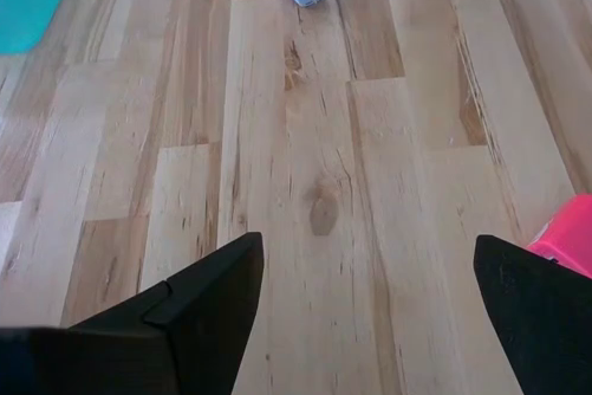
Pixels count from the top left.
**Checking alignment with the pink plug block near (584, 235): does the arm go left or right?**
right

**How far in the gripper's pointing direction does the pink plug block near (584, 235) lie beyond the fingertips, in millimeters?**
That'd be 73 millimeters.

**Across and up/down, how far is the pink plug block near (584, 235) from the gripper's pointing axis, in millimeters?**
Move the gripper 114 millimeters right and 30 millimeters down.

